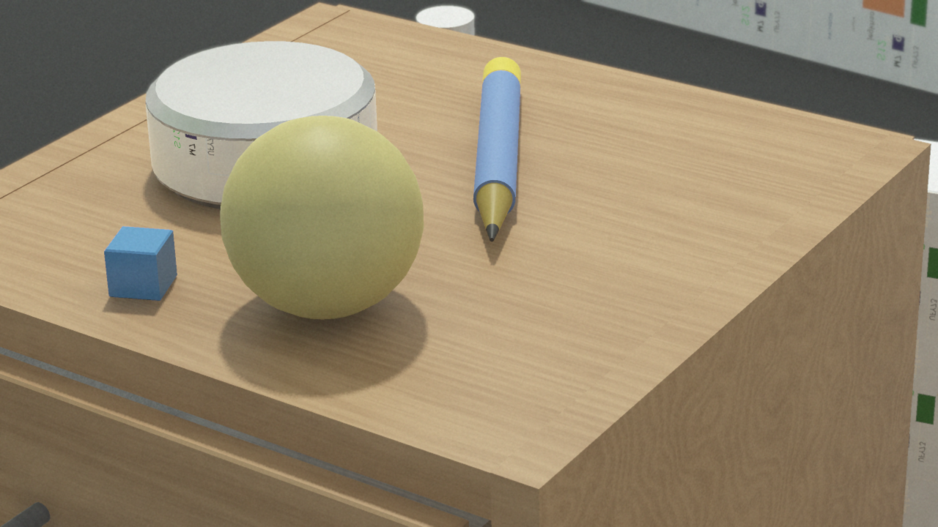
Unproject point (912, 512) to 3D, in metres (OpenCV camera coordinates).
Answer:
(0.216, 0.121, 1.130)

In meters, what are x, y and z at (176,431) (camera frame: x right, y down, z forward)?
(-0.094, 0.054, 0.745)

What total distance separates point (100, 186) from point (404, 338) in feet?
0.55

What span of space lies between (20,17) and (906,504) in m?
3.24

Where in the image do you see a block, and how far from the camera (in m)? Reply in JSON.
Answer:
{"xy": [141, 263], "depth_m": 0.778}

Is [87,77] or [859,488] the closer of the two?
[859,488]

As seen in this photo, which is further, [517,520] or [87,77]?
[87,77]

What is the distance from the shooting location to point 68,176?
0.87 meters

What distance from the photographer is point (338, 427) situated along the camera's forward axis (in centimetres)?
71.4

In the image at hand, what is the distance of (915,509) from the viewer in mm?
1128

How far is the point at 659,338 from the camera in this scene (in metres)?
0.75

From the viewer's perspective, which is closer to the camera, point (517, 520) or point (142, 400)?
point (517, 520)

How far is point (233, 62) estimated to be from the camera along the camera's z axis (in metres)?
0.88

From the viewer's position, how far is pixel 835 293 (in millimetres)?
833

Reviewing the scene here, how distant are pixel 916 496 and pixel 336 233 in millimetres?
487

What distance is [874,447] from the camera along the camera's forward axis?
35.75 inches

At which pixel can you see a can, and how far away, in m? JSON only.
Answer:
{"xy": [244, 106], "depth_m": 0.839}

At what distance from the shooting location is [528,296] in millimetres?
780

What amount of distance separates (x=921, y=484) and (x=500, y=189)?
1.265ft
